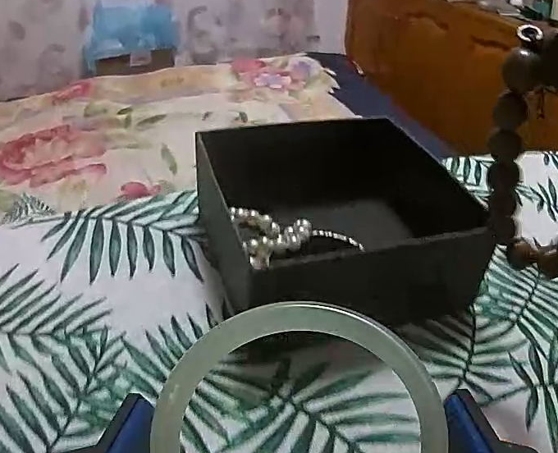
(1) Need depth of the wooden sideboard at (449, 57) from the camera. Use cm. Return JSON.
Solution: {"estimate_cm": 167.5}
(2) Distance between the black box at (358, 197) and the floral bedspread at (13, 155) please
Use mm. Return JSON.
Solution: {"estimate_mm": 923}
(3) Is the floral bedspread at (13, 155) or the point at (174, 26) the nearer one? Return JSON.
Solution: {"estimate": "floral bedspread at (13, 155)"}
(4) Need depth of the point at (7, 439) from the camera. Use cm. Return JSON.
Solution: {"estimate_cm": 18.2}
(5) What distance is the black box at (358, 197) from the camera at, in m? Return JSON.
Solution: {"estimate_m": 0.339}
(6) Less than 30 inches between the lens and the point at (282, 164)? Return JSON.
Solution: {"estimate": true}
